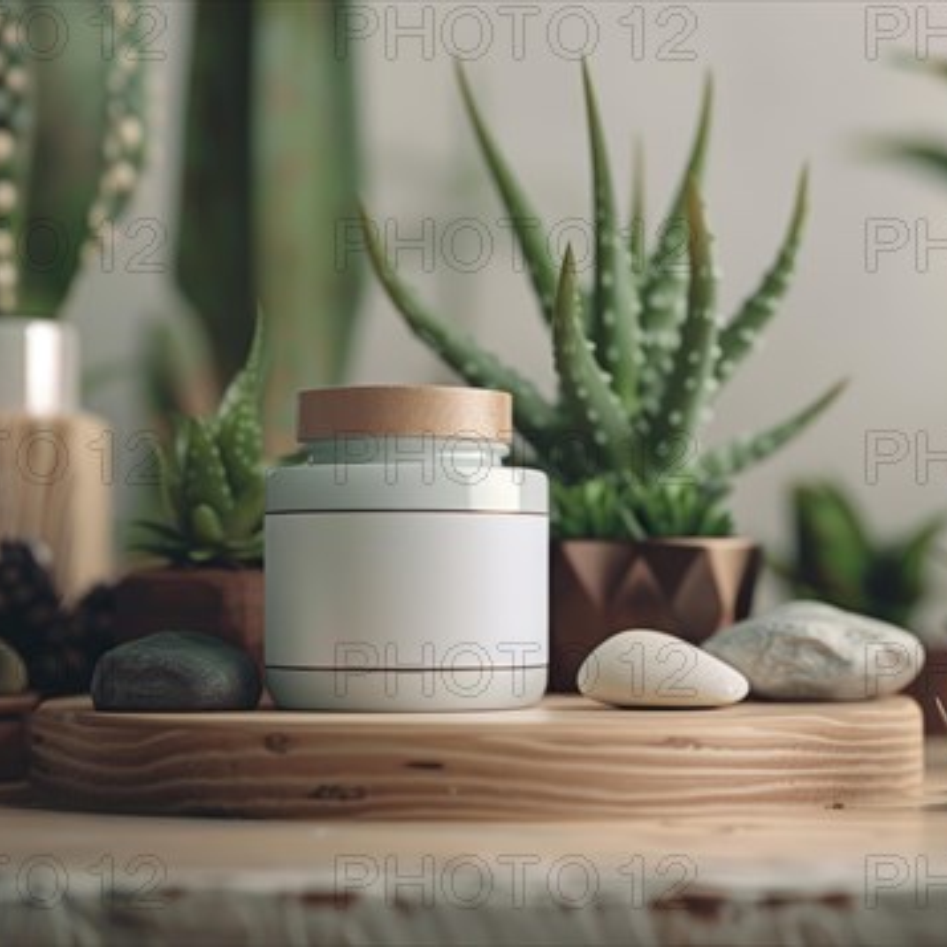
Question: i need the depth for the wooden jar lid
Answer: 84.2 centimetres

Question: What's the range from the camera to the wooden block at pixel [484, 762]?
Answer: 79.2 centimetres

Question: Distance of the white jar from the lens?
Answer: 82.5 centimetres

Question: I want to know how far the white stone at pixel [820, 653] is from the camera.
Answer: 87.4 centimetres

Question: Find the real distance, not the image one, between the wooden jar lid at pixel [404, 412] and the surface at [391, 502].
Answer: 3.2 centimetres

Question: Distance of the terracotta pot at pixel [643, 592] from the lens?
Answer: 93.3 centimetres

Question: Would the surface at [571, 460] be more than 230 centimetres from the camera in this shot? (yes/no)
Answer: no

